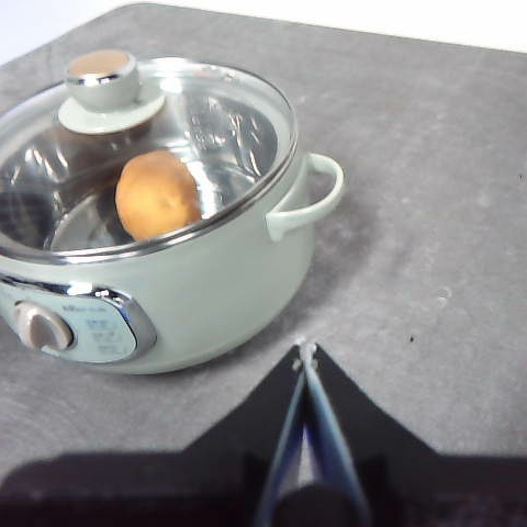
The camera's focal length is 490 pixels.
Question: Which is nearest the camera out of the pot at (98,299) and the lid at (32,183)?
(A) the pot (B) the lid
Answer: A

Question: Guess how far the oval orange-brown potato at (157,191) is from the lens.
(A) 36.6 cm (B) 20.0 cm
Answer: A

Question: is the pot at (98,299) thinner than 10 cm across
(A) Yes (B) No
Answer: B

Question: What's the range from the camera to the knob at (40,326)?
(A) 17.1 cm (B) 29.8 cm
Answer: B

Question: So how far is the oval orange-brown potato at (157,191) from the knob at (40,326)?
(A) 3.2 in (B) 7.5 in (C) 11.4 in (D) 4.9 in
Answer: D

